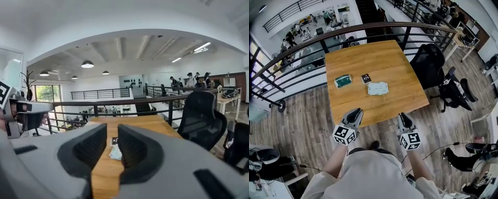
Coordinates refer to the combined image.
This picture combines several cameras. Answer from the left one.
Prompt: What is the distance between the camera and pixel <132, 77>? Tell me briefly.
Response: Pixel <132, 77> appears at a camera distance of 6.70 m.

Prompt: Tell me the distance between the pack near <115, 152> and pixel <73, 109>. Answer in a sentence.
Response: The Euclidean distance from the pack near <115, 152> to pixel <73, 109> measures 6.52 m.

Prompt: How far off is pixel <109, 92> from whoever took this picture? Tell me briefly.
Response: Pixel <109, 92> sits 6.56 m from the camera.

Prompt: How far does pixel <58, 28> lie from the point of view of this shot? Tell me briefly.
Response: The depth at pixel <58, 28> is 0.93 m.

